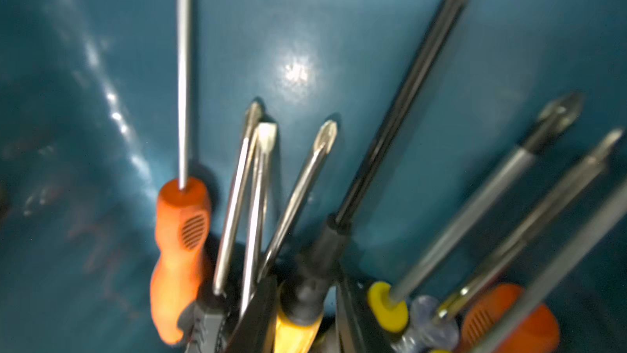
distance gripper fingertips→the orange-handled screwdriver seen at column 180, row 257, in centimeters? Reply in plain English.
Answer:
It's 4.8 centimetres.
